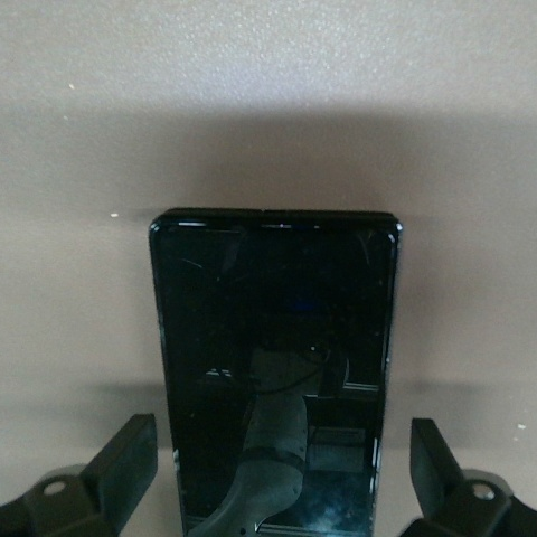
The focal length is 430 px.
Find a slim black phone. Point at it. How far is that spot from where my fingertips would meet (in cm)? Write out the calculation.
Where the fingertips would meet: at (287, 427), depth ≈ 16.4 cm
Slim black phone: at (274, 299), depth ≈ 12.7 cm
Ahead = object depth - fingertip depth = 12.7 - 16.4 = -3.7 cm
Right of the fingertips ≈ -0.1 cm
Down from the fingertips ≈ -5.1 cm
Straight-line distance = sqrt(ahead^2 + right^2 + down^2) = sqrt((-3.7)^2 + (-0.1)^2 + (-5.1)^2) = 6.3 cm
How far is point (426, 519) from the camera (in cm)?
8.9
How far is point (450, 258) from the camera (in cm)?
13.3
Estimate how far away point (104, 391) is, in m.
0.150
